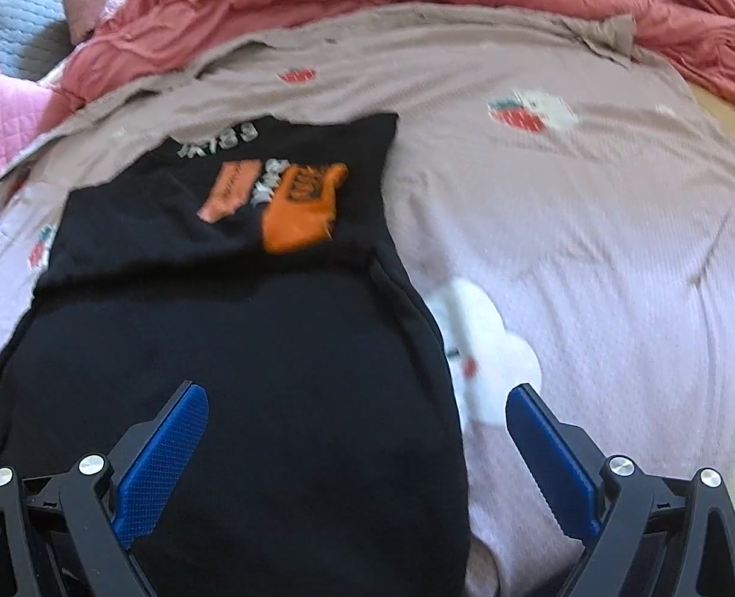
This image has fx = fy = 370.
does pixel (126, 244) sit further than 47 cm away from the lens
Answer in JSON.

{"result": false}

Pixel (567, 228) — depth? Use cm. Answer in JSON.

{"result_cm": 23.6}

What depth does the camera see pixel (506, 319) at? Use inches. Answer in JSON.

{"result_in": 8.0}

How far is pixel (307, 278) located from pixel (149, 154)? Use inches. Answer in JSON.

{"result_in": 11.6}

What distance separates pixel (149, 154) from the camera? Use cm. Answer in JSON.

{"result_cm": 35.9}

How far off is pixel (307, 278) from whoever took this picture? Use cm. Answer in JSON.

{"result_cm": 24.0}

